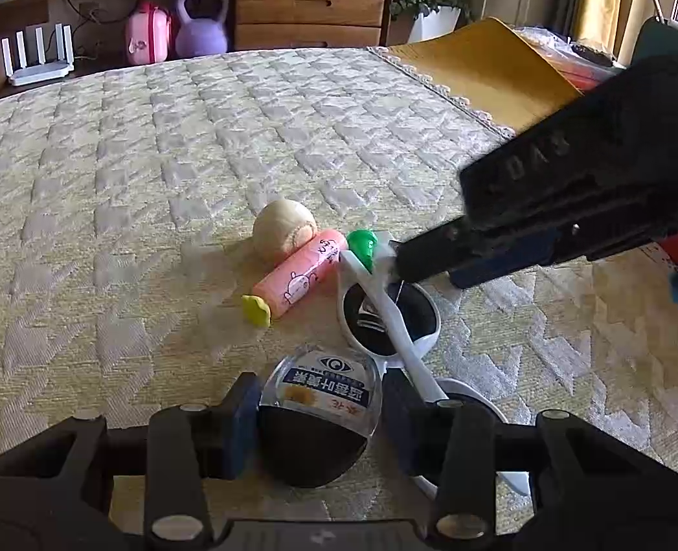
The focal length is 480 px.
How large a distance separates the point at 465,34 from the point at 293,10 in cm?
104.1

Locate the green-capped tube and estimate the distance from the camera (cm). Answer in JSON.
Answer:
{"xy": [362, 246], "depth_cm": 20.9}

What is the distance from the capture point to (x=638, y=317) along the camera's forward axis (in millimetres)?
224

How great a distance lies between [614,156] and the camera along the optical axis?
10.2 cm

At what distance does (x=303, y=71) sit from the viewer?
0.464 meters

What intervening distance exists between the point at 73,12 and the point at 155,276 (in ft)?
5.825

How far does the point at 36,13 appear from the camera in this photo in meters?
1.248

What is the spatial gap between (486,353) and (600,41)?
1694mm

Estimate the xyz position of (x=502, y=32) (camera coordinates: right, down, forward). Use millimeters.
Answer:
(213, -312, 545)

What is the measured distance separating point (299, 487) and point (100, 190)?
215 millimetres

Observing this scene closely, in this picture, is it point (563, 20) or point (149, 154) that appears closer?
point (149, 154)

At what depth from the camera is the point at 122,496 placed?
12.8 centimetres

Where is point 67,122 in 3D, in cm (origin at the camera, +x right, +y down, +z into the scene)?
(-22.0, -12.5, 33.6)

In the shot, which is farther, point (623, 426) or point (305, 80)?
point (305, 80)

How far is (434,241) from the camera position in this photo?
163 millimetres

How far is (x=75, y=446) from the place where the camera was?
0.078 metres

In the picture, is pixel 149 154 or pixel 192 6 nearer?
pixel 149 154

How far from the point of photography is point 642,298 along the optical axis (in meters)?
0.237
